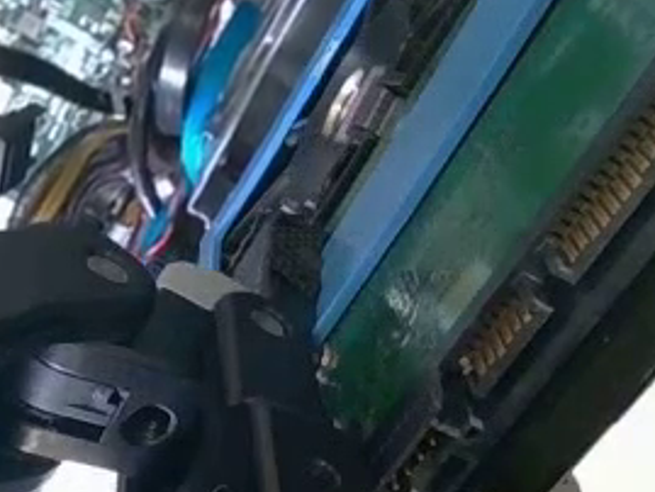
Looking at the spot at <278, 249> and the spot at <505, 235>, what sits nearer the lens is the spot at <505, 235>.
Given the spot at <629, 471> and the spot at <144, 459>, the farther one from the lens is the spot at <629, 471>.
Looking through the camera, the spot at <47, 79> is about 24.8 centimeters away.
From the lens, the spot at <339, 32> is about 18.2 centimeters away.
